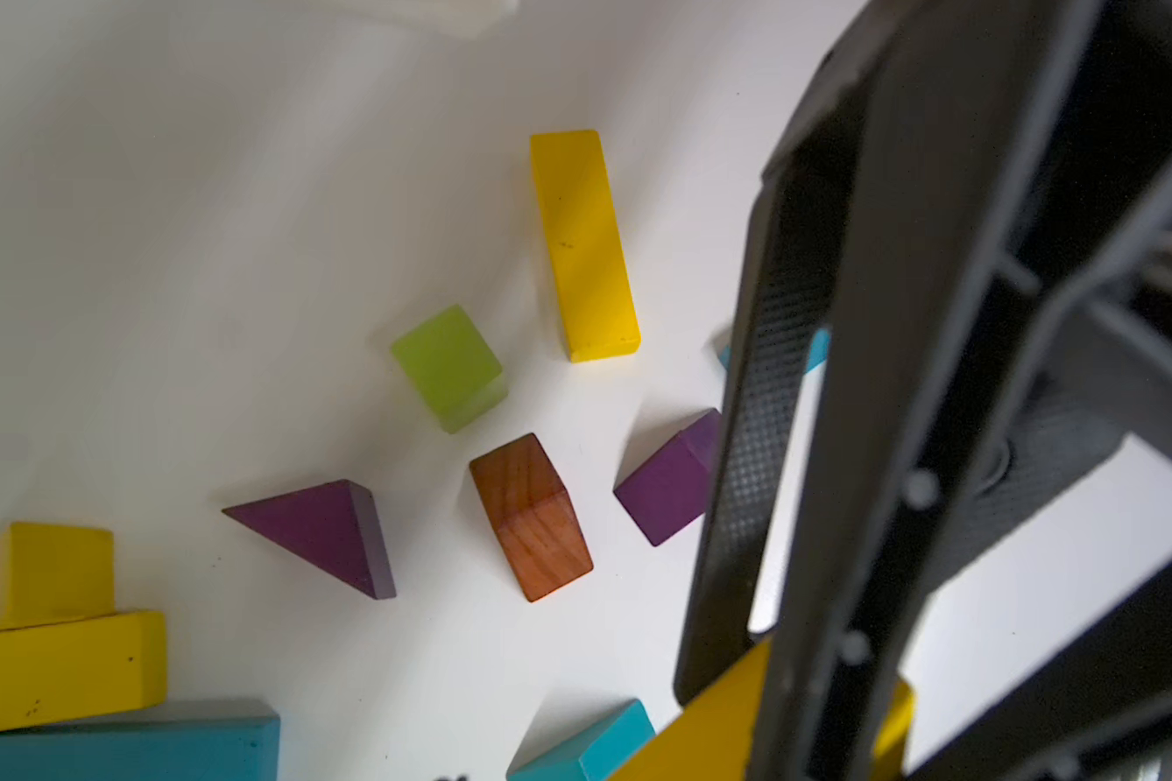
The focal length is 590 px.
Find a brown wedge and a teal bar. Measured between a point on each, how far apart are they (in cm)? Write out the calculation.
Brown wedge: at (531, 515), depth ≈ 21.1 cm
Teal bar: at (114, 771), depth ≈ 19.3 cm
Offset across the image ≈ 15.5 cm
Depth offset = 21.1 − 19.3 = 1.8 cm
Total distance = √(offset across the image² + depth offset²) = √(15.5² + 1.8²) = 15.6 cm
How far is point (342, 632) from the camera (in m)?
0.221
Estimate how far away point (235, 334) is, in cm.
22.7
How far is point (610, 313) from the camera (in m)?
0.238
